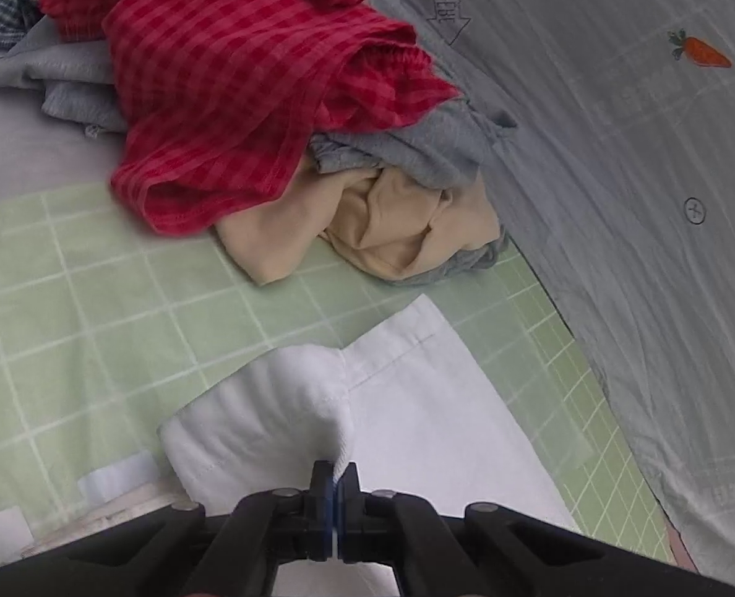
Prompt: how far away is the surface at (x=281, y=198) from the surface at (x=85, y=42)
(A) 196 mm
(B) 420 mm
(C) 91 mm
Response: (A)

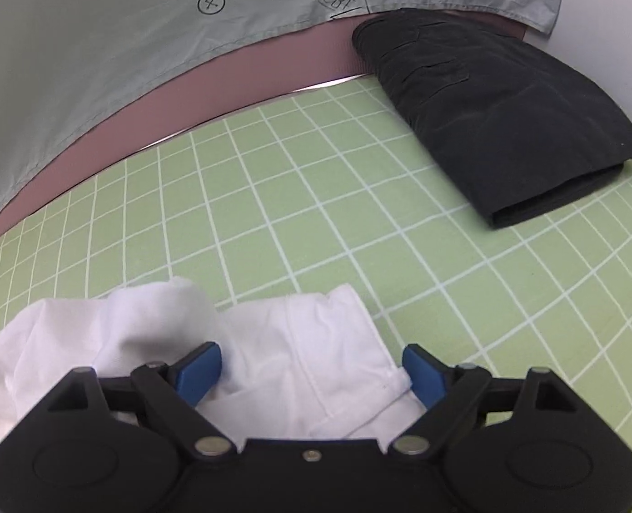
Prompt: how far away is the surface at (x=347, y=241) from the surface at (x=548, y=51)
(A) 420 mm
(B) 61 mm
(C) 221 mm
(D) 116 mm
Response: (A)

